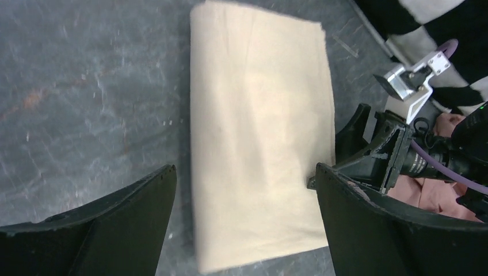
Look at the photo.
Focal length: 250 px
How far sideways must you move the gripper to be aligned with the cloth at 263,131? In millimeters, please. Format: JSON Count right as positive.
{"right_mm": 21}

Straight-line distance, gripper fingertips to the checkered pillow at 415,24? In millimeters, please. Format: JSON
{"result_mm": 439}

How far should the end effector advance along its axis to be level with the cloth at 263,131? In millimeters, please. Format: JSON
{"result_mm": 114}

